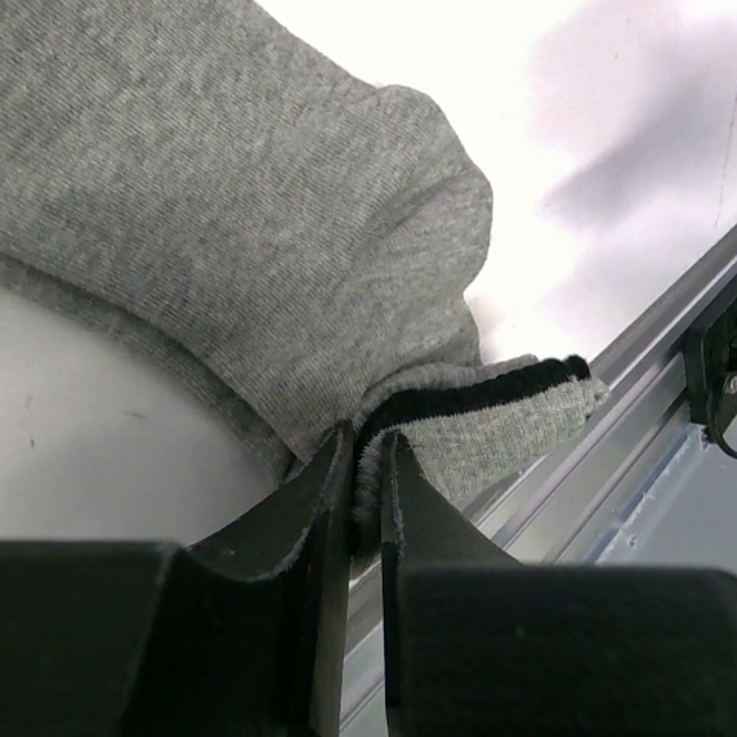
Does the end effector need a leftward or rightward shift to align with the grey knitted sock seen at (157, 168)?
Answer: Pretty sure it's left.
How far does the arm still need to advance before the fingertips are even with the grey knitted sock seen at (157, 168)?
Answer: 1.1 in more.
